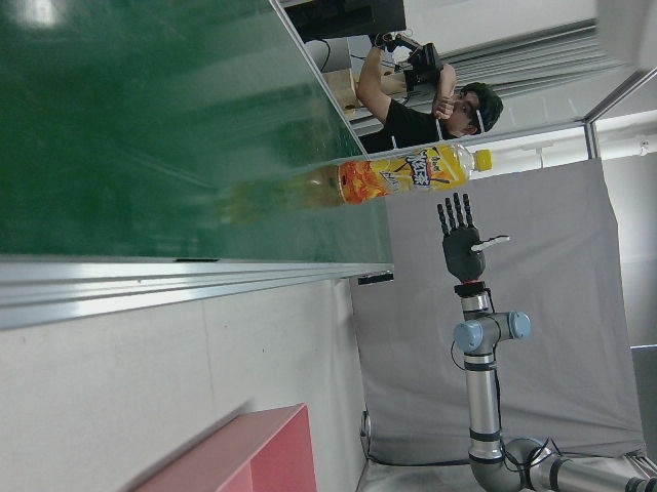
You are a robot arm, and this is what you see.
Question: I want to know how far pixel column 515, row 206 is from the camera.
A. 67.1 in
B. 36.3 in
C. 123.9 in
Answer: A

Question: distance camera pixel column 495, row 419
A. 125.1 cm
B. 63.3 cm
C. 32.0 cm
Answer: A

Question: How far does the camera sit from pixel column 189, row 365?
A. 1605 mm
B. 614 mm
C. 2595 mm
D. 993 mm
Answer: B

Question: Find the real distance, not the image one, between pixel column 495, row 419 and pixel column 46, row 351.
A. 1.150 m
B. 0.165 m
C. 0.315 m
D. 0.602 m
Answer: A

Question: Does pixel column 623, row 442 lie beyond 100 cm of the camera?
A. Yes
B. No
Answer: A

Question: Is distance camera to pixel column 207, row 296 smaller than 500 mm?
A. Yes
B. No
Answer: A

